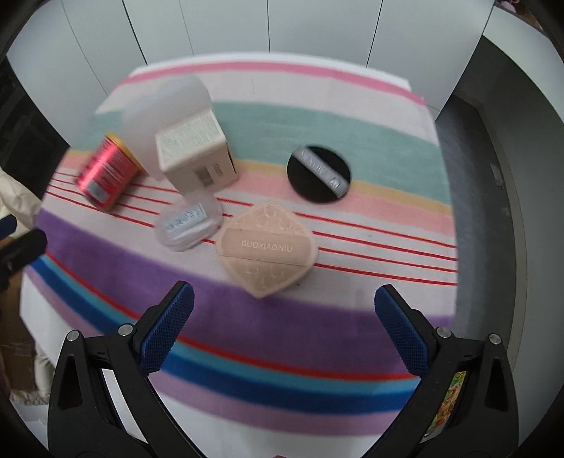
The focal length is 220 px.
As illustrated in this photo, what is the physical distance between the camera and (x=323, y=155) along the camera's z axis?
0.177 m

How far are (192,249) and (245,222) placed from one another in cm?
5.2

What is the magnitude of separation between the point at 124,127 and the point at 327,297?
0.204 m

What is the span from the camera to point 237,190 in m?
0.180

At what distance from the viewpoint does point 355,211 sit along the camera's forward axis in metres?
0.172

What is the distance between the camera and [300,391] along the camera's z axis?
4.75 inches

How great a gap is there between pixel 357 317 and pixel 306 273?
51mm

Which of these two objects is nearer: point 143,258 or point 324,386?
point 324,386

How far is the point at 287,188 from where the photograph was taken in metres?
0.181

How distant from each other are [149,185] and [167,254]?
78mm

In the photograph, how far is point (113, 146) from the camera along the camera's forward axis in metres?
0.143

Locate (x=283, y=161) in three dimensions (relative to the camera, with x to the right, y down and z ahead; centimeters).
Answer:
(0.0, -5.5, 19.1)

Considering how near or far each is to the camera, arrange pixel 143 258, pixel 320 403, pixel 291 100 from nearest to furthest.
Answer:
1. pixel 320 403
2. pixel 143 258
3. pixel 291 100

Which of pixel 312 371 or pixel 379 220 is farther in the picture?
pixel 379 220

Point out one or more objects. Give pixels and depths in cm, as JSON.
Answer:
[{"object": "striped cloth", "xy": [282, 328], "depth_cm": 14.0}, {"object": "powder puff", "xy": [267, 249], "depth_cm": 14.4}]

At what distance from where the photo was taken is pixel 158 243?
163 millimetres

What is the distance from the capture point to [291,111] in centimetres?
21.8

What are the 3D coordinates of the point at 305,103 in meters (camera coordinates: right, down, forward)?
(0.026, -0.138, 0.224)
